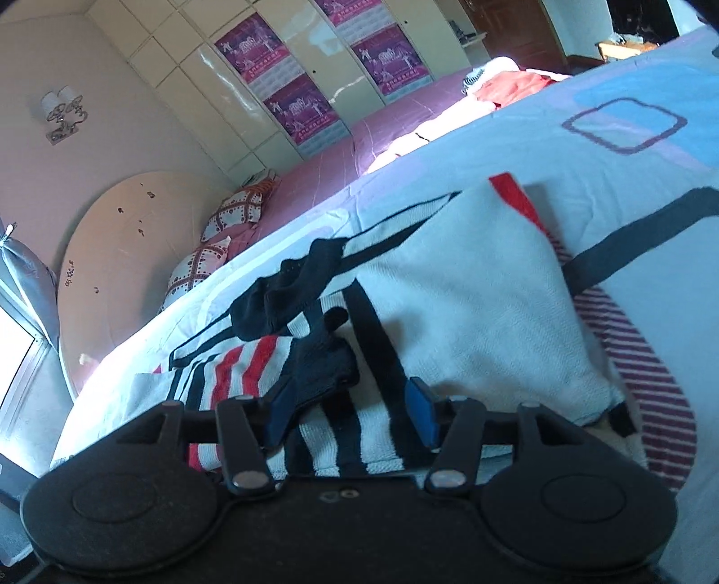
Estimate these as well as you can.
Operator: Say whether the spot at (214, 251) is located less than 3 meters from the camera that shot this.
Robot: yes
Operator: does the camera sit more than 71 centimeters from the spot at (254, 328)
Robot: no
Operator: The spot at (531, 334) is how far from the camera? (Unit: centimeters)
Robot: 15.6
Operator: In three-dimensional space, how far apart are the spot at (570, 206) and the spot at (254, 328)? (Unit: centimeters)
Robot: 30.6
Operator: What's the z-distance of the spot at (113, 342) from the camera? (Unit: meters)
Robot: 1.093
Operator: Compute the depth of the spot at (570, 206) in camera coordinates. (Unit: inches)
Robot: 8.0
